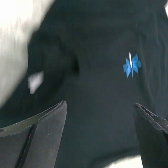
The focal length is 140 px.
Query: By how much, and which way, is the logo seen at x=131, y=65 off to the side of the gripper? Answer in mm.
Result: 71 mm right.
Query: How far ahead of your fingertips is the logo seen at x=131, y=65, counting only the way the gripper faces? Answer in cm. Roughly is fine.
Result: 20 cm.
